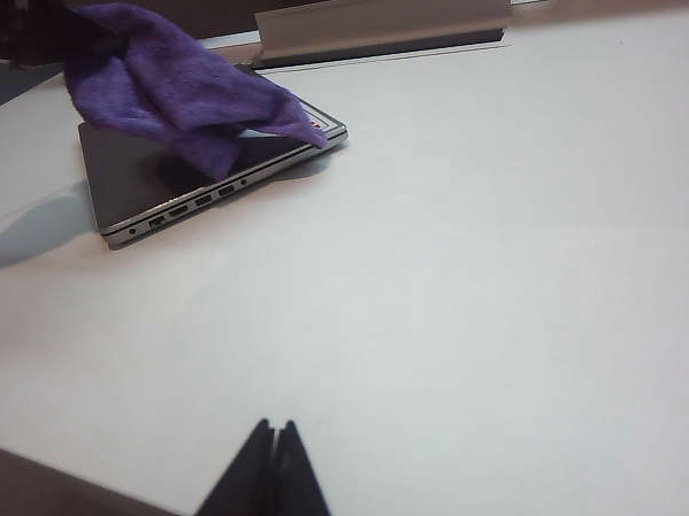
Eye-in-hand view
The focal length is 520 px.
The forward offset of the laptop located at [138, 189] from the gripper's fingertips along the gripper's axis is 35.4 cm.
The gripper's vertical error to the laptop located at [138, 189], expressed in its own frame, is 12.4 cm down.
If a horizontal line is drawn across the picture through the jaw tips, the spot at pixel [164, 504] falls below it.
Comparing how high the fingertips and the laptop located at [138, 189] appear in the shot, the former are lower.
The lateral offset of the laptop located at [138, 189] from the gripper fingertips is 16.6 cm left.
